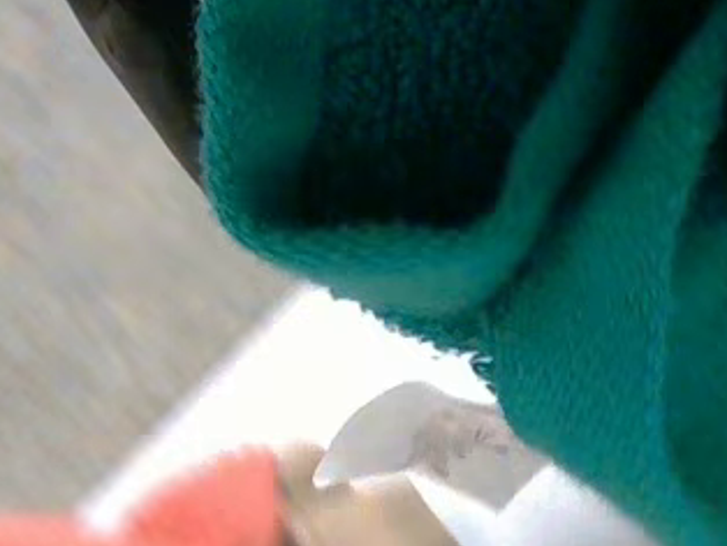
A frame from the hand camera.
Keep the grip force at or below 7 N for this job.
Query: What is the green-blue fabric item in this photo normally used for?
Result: It is normally used for drying or wiping things.
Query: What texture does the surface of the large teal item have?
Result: Fuzzy, with a looped pile
Query: How far does the camera sit from the spot at [362, 537], in mm?
Result: 257 millimeters
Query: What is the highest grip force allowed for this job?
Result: 7 N
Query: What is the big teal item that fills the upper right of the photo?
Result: It looks like a towel.
